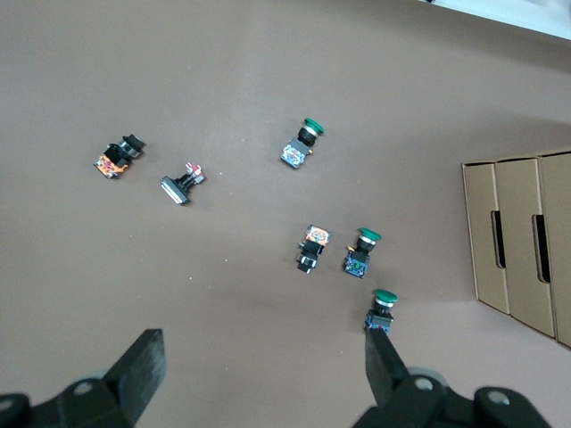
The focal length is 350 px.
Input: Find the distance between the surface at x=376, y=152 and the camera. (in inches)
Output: about 22.9 inches
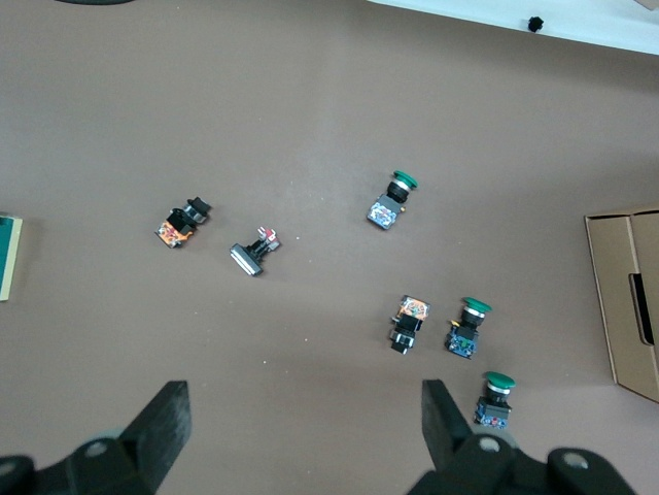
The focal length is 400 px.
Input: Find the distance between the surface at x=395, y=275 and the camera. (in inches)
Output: about 22.4 inches
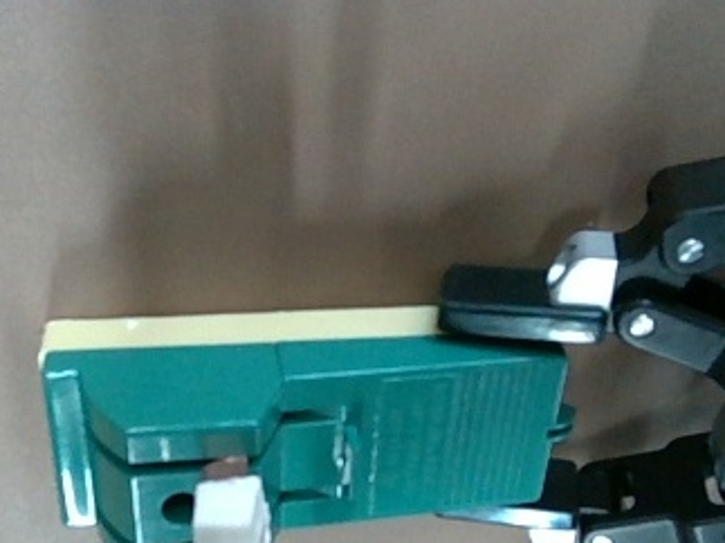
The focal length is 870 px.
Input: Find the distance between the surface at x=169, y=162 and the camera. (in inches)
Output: about 7.6 inches
